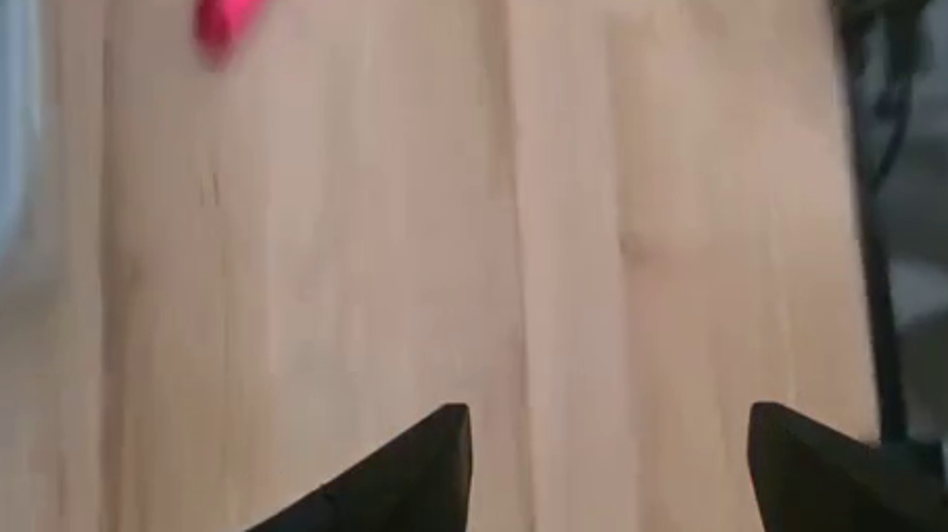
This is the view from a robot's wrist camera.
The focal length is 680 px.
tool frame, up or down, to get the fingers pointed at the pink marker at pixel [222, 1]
up

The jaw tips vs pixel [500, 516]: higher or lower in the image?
higher

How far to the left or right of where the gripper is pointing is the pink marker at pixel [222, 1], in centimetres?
11.9 centimetres to the left

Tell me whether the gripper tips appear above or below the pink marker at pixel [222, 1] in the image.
below

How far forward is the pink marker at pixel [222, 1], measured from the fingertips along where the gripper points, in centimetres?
14.3 centimetres

